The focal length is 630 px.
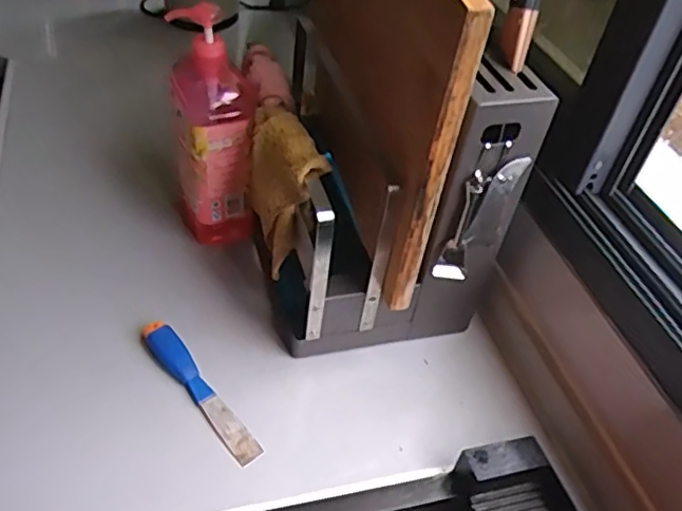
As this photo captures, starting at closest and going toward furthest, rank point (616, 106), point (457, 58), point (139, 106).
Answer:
point (457, 58), point (616, 106), point (139, 106)

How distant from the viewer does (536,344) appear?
70.1 cm

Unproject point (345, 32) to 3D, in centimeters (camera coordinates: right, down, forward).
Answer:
(0.5, -25.9, 73.8)

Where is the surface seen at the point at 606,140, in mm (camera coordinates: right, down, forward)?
(243, -106, 604)

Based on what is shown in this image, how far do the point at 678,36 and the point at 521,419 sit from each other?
393 millimetres

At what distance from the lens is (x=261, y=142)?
653 millimetres

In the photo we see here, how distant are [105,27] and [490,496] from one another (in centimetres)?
120.2

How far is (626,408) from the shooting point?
0.646 meters

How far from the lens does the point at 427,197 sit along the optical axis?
20.68 inches

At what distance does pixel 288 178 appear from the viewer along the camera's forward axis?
597mm

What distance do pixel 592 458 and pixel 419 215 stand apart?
315 millimetres

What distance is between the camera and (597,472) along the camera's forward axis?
2.098 ft

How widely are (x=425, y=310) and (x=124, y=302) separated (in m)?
0.819

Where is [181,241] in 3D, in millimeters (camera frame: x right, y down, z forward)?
(-322, -29, 1255)

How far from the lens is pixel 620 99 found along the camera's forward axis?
1.871ft

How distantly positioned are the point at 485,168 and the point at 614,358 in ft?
0.868

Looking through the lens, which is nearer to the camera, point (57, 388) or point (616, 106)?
point (616, 106)

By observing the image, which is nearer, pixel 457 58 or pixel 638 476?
pixel 457 58

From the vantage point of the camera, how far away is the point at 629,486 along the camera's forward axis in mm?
621

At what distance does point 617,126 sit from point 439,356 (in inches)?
11.68

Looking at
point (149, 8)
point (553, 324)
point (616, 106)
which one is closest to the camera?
point (616, 106)

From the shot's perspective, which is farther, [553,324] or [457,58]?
[553,324]

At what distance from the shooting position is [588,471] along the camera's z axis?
0.644m
